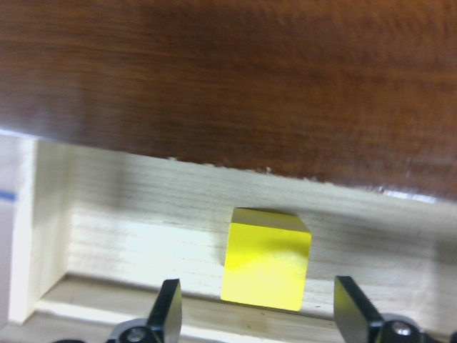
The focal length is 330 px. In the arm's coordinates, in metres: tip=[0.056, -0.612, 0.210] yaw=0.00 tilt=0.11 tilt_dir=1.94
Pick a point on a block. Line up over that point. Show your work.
Block: pixel (268, 244)
Where the gripper would land: (254, 268)
Offset right in the image ≈ 0.008 m
Offset up in the image ≈ 0.014 m
Image right, in the arm's axes = (cos(yaw), sin(yaw)) = (cos(0.00), sin(0.00)) = (1.000, 0.000)
Image up, in the arm's axes = (-sin(yaw), cos(yaw)) = (0.000, 1.000)
Move = offset right × image right + offset up × image up = 0.008 × (1.000, 0.000) + 0.014 × (0.000, 1.000) = (0.008, 0.014) m
Goal = tip + move = (0.056, -0.612) + (0.008, 0.014) = (0.064, -0.598) m
Distance to move = √(0.008² + 0.014²) = 0.016 m
Lined up to begin with (within 0.02 m)? 0.016 < 0.02, so yes
